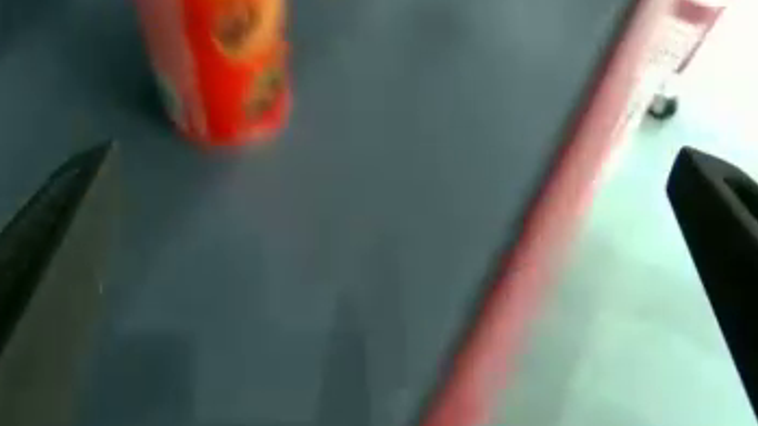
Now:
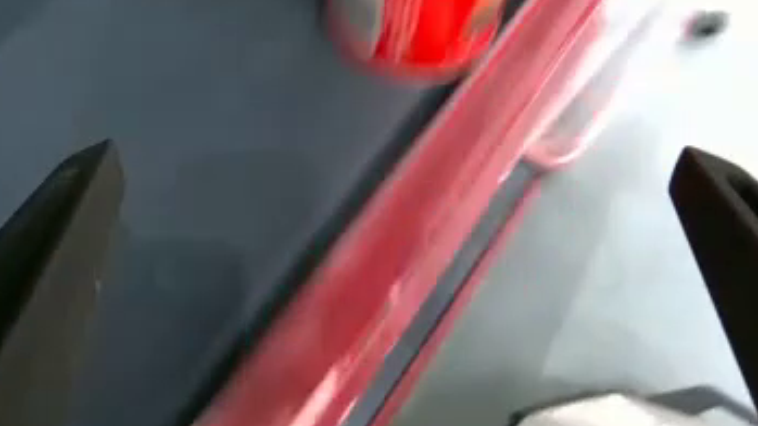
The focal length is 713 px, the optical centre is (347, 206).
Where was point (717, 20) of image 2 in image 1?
[673, 104]
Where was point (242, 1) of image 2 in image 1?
[295, 267]
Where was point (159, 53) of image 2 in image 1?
[235, 321]
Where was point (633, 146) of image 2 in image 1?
[611, 230]
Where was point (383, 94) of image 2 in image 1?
[419, 343]
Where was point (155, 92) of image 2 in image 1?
[236, 357]
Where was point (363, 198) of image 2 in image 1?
out of view
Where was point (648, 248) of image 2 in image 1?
[636, 328]
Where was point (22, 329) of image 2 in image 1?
on the gripper
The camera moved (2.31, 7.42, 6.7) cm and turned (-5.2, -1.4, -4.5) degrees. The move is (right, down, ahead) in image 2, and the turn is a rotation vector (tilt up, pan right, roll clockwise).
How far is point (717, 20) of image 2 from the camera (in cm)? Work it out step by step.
Same point in image 1: (673, 104)
Lens distortion: small
Without the rotation = (673, 104) rotated by (5.2, 1.4, 4.5) degrees = (709, 63)
Disparity in y = 63 - 20 = 43 px
Pixels from centre = 63 - 206 = -143 px
Depth = (focal length * move down - pixels from centre * move ahead) / disparity = (713 * 7.42 - (-143) * 6.7) / 43 = (5290.46 - (-958.1)) / 43 = 6248.56 / 43 = 145.3 cm
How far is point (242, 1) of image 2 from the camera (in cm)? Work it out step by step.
Same point in image 1: (295, 267)
Lens distortion: small
Without the rotation = (295, 267) rotated by (5.2, 1.4, 4.5) degrees = (311, 199)
Disparity in y = 199 - 1 = 198 px
Pixels from centre = 199 - 206 = -7 px
Depth = (focal length * move down - pixels from centre * move ahead) / disparity = (713 * 7.42 - (-7) * 6.7) / 198 = (5290.46 - (-46.9)) / 198 = 5337.36 / 198 = 27.0 cm
